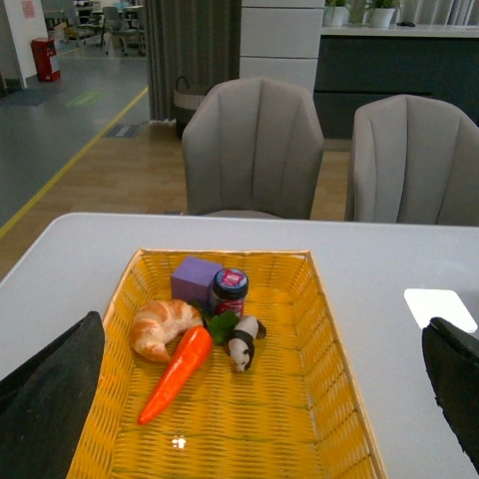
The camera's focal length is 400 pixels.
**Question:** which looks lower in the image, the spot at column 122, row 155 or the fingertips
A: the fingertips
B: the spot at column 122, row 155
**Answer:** A

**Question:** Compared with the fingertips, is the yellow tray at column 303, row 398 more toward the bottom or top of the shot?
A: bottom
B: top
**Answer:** A

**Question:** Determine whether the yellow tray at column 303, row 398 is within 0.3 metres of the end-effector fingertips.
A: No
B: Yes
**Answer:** A

